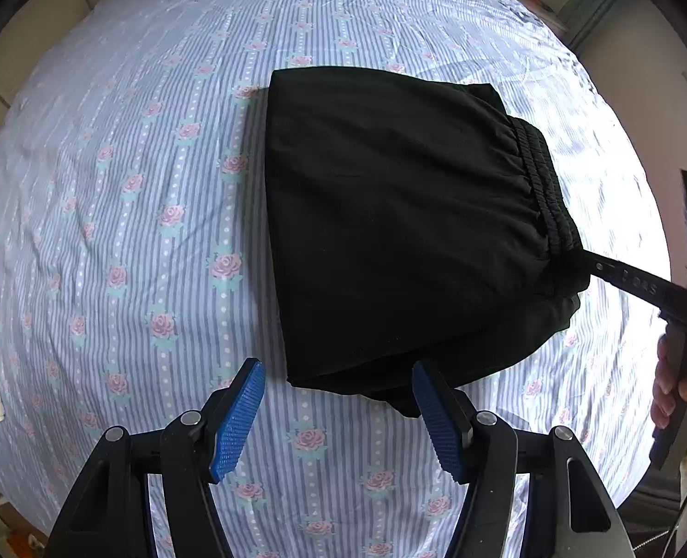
Point (x=98, y=279) is at a depth of 0.174 m.
Along the camera's viewing axis, point (x=306, y=76) is 0.211 m out.
From where the picture was taken, point (x=193, y=202) is about 0.199 m away.
Relative to the camera, point (x=319, y=405) sits at a depth of 0.183 m.
The camera sees point (x=494, y=348) at a depth of 0.181 m.
The depth of point (x=303, y=444) is 0.176 m.
